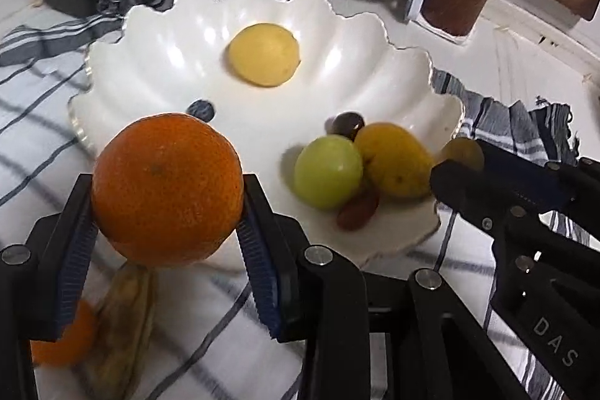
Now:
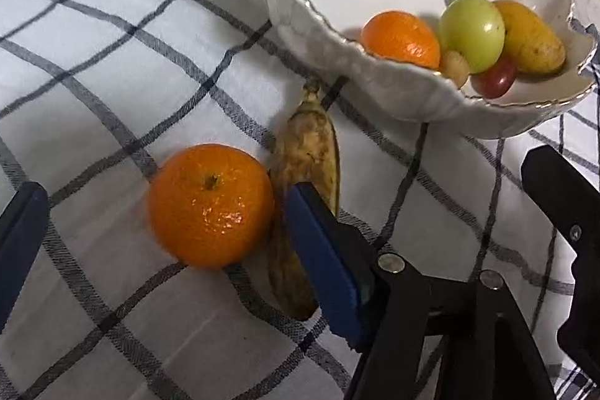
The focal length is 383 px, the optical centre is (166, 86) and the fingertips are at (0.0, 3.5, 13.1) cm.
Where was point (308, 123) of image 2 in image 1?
[129, 275]
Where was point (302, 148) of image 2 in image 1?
[121, 293]
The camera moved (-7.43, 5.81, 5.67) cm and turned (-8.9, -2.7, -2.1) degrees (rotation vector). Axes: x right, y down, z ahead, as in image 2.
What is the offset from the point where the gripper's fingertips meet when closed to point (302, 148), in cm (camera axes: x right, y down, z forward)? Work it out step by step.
In image 1: (121, 293)
Lens distortion: too large to triangulate
Depth by eye: about 14.7 cm
Right of the camera: about 5.5 cm
Down from the camera: about 2.5 cm
From the fingertips = (right, down, depth) - fingertips = (5.5, 2.5, 14.7) - (0.0, 3.5, 13.1) = (5.5, -1.0, 1.6) cm
Would the fingertips close on that exact spot? no
